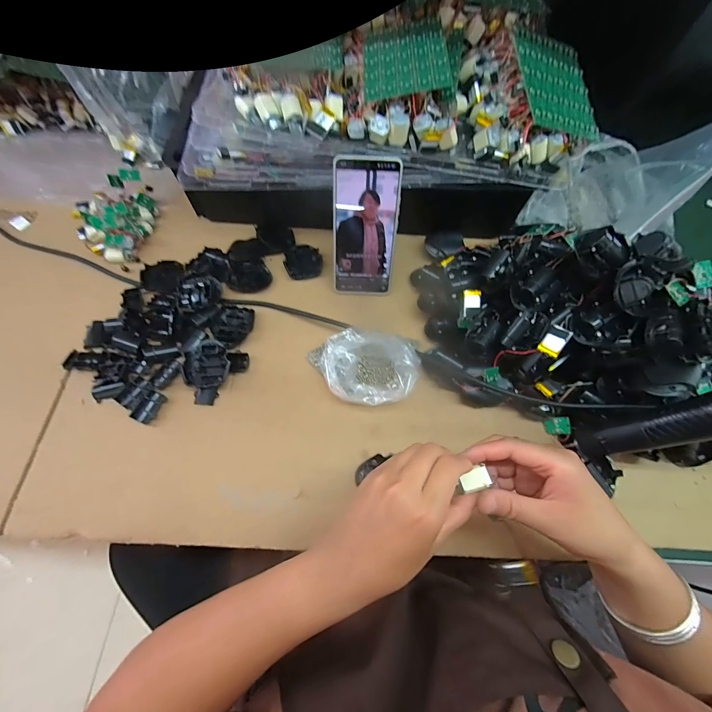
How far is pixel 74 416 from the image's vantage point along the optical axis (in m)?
0.384

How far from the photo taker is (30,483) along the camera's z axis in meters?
0.353

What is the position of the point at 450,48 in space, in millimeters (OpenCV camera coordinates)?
(108, -351, 376)

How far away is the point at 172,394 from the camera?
0.398m

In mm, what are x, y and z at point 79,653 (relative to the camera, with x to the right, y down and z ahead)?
(-738, 794, 880)

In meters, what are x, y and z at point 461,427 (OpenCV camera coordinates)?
(0.128, 0.086, 0.400)

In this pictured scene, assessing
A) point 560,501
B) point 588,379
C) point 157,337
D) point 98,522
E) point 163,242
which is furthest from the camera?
point 163,242

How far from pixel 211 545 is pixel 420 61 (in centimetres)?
55.4

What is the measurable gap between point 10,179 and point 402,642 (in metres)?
0.829

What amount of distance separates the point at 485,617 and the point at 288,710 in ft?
0.507

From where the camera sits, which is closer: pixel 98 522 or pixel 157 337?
pixel 98 522

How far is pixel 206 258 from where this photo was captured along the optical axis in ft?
1.567

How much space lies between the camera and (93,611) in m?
0.919

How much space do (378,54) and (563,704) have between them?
59.0 cm

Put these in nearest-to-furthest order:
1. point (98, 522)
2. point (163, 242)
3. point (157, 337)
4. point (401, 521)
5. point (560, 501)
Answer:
point (401, 521) → point (560, 501) → point (98, 522) → point (157, 337) → point (163, 242)

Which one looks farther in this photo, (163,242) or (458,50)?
(163,242)

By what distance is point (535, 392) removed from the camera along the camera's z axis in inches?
15.25

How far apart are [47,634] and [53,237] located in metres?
1.070

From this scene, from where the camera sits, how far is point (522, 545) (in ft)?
1.102

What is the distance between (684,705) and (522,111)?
1.645ft

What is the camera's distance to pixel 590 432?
1.219 ft

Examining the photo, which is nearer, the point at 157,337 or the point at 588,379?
the point at 588,379

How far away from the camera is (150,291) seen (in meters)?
0.452
